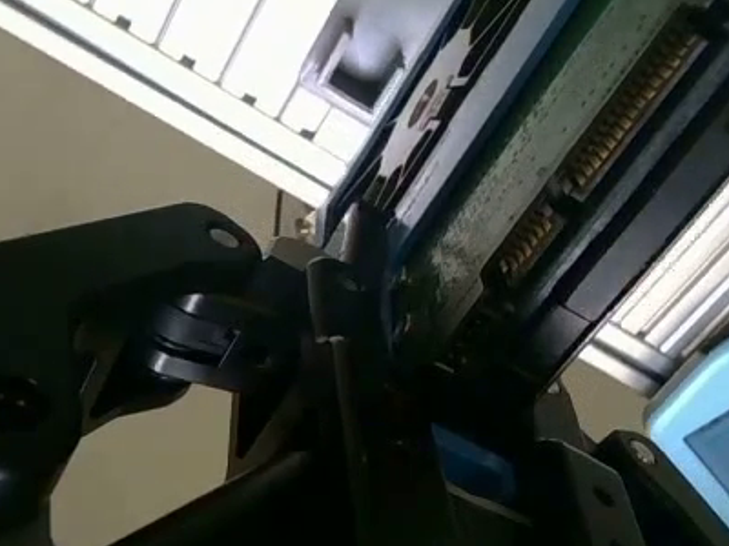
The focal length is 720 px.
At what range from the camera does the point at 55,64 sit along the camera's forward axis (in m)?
1.243

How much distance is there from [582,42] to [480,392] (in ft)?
0.175

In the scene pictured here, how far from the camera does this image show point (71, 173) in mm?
1324

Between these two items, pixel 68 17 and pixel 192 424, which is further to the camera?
pixel 192 424

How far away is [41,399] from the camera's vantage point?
0.069 m

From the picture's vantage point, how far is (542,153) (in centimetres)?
10.3

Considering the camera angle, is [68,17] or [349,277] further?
[68,17]

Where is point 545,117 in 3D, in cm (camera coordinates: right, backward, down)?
(2.7, -10.6, -2.3)

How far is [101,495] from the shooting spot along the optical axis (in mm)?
1619

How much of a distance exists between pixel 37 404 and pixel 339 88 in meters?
0.371

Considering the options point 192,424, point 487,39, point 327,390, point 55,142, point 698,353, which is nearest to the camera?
point 327,390

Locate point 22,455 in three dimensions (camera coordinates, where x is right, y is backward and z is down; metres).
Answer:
(-0.030, -0.062, 0.016)

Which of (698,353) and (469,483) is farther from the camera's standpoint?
(698,353)

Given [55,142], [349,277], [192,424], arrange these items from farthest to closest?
[192,424] > [55,142] > [349,277]

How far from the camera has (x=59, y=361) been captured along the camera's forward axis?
7.3 cm

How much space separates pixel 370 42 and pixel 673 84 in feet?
1.124

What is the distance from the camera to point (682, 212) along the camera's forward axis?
3.71 inches

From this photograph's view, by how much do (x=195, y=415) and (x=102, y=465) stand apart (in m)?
0.264

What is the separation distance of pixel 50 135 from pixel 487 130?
1326mm

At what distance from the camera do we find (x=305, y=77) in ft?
1.390

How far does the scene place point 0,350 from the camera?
71 mm

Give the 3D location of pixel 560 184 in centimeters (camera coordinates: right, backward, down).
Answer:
(2.7, -9.8, -1.2)

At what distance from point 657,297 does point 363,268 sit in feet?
1.412
